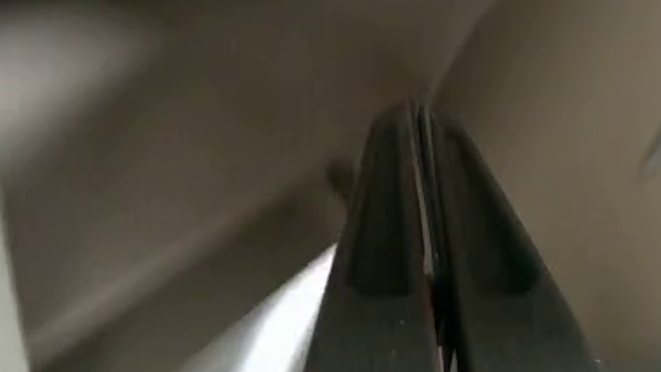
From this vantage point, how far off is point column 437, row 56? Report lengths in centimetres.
The depth is 49.9 cm.
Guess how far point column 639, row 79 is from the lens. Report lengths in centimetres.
About 38.8 cm.
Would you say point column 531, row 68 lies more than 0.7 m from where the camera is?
No
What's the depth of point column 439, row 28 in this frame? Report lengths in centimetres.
I'd say 48.8 cm.
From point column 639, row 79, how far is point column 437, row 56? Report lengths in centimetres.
I'd say 17.4 cm.
